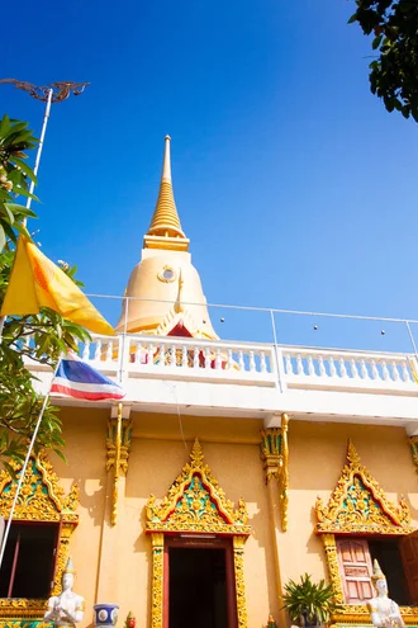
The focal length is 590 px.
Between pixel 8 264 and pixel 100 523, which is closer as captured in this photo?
pixel 8 264

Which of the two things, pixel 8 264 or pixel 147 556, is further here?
pixel 147 556

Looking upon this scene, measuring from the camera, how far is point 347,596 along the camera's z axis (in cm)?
808

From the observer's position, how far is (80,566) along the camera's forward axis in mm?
7710

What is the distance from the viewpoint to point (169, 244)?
17276 mm

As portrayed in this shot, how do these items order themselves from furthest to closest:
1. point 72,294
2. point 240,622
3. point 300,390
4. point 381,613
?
point 300,390, point 240,622, point 381,613, point 72,294

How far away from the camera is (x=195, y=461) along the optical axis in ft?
28.8

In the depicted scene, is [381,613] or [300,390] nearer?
[381,613]

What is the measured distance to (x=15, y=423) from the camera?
813 cm

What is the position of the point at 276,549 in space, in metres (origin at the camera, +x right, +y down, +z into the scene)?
(0.94, 3.28, 8.21)

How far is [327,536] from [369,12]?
7.20 meters

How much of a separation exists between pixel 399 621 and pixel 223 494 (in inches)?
117

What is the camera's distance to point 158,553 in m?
7.97

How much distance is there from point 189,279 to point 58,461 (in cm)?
808

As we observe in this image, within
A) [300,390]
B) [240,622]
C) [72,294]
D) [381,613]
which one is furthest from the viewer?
[300,390]

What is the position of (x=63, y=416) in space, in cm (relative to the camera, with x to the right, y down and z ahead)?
(-215, 152, 872)

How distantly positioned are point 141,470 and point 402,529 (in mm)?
3893

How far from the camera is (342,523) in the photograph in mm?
8611

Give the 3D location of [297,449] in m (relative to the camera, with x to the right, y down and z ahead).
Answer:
(1.36, 2.09, 9.16)

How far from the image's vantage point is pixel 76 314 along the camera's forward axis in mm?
4535

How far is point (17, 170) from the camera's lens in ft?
13.9

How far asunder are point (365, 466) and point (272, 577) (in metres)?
2.29

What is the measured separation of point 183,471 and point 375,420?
3.07m
